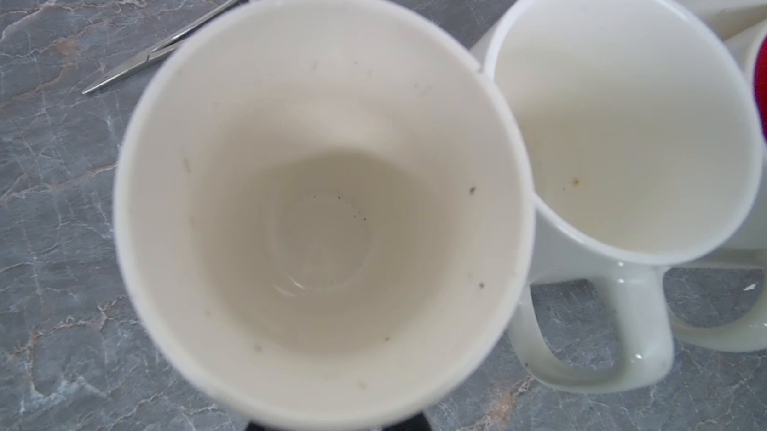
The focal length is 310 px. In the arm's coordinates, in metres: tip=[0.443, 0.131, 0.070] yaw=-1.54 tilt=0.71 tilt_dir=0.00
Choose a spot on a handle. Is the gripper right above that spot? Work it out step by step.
Handle: at (630, 289)
Where the gripper would land: (334, 382)
Offset right in the image: about 0.082 m
Offset up in the image: about 0.025 m
Image right, in the arm's axes = (cos(yaw), sin(yaw)) = (cos(-1.54), sin(-1.54)) = (0.031, -1.000)
Image up, in the arm's axes = (-sin(yaw), cos(yaw)) = (1.000, 0.031)
Move = offset right * image right + offset up * image up = 0.082 * (0.031, -1.000) + 0.025 * (1.000, 0.031) = (0.028, -0.081) m
New position = tip + move = (0.443, 0.131) + (0.028, -0.081) = (0.471, 0.050) m
Distance to move = sqrt(0.028^2 + (-0.081)^2) = 0.086 m
Lined up (within 0.02 m)? 0.086 >= 0.02, so no
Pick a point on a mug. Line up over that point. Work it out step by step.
Mug: at (620, 82)
Where the gripper would land: (334, 382)
Offset right in the image: about 0.096 m
Offset up in the image: about 0.089 m
Image right, in the arm's axes = (cos(yaw), sin(yaw)) = (cos(-1.54), sin(-1.54)) = (0.031, -1.000)
Image up, in the arm's axes = (-sin(yaw), cos(yaw)) = (1.000, 0.031)
Move = offset right * image right + offset up * image up = 0.096 * (0.031, -1.000) + 0.089 * (1.000, 0.031) = (0.092, -0.093) m
New position = tip + move = (0.443, 0.131) + (0.092, -0.093) = (0.535, 0.038) m
Distance to move = sqrt(0.092^2 + (-0.093)^2) = 0.131 m
Lined up to begin with (within 0.02 m)? 0.131 >= 0.02, so no
